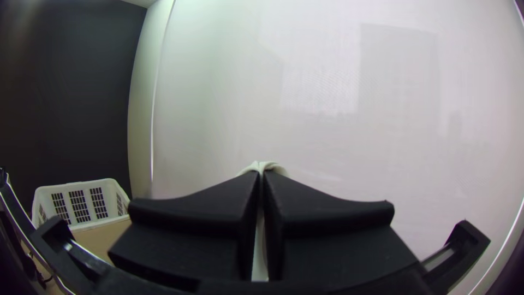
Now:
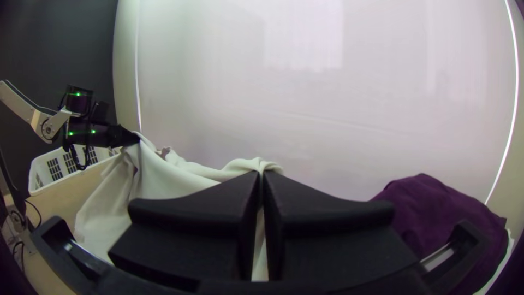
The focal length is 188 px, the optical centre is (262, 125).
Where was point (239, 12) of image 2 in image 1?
[271, 93]
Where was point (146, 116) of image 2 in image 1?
[159, 170]
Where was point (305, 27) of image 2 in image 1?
[346, 126]
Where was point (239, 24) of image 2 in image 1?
[270, 107]
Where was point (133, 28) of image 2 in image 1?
[152, 71]
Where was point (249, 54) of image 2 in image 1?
[279, 146]
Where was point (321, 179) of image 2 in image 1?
hidden
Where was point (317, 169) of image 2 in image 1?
hidden
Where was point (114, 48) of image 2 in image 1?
[131, 84]
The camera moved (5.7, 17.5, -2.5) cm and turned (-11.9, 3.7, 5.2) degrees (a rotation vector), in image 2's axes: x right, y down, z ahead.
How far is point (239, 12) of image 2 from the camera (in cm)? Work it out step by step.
Match in image 1: (271, 93)
Lens distortion: too large to triangulate
Depth by eye ≈ 56.1 cm
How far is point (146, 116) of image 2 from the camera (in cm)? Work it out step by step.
Match in image 1: (159, 170)
Lens distortion: too large to triangulate
Depth by eye ≈ 97.9 cm
